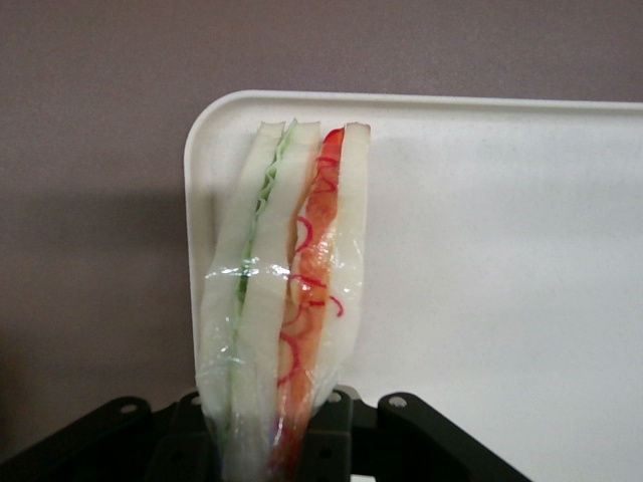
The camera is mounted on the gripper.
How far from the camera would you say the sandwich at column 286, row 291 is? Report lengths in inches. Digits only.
5.2
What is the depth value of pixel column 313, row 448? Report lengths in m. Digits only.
0.090
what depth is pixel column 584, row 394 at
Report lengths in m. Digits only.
0.233
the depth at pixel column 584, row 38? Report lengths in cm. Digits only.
19.4
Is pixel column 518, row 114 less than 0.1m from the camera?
No
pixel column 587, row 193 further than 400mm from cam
No
